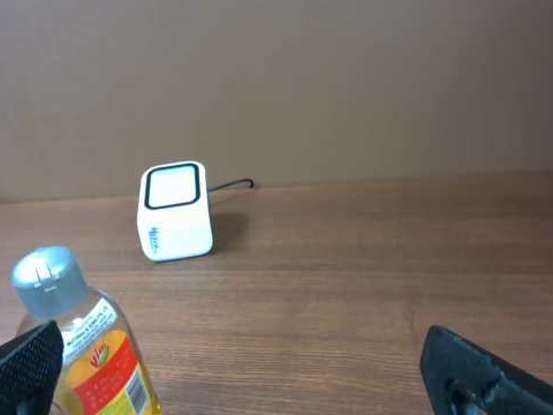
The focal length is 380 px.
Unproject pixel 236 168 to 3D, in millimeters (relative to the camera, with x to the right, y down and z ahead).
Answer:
(-68, -65, 623)

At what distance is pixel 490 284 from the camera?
381 mm

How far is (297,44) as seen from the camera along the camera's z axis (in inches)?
20.66

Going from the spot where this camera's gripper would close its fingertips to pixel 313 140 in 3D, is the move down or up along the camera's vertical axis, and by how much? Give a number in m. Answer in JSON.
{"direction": "up", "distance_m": 0.140}

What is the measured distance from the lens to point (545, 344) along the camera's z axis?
315mm

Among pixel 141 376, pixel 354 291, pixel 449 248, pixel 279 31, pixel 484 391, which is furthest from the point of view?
pixel 279 31

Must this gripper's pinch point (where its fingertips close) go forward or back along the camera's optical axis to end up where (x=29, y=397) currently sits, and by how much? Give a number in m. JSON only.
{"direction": "back", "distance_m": 0.017}

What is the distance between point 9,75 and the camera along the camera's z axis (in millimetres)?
575

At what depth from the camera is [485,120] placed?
21.93 inches

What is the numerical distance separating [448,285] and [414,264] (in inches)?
1.68

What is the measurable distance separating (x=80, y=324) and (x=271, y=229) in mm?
341

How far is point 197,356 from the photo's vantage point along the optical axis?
0.324 m

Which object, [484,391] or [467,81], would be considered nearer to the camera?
[484,391]

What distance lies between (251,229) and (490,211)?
30.7cm

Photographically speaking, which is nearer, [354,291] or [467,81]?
[354,291]

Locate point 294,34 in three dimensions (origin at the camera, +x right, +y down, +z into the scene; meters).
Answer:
(0.024, -0.240, 0.519)

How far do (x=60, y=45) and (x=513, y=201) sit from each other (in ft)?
2.263

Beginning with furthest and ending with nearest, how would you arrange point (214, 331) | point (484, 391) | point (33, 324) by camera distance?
1. point (214, 331)
2. point (33, 324)
3. point (484, 391)

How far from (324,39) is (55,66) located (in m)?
0.419

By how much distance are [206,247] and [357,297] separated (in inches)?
7.51

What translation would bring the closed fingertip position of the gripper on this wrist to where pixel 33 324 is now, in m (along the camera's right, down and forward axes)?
(-0.114, 0.025, 0.084)

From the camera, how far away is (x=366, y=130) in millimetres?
577

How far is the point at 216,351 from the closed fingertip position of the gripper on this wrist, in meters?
0.255

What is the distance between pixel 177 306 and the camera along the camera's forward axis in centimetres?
38.5

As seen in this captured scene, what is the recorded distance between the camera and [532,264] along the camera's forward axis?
0.402 m

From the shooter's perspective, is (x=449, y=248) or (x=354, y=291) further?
(x=449, y=248)

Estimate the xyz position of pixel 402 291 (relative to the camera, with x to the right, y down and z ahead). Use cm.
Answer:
(12.3, 8.2, 38.1)
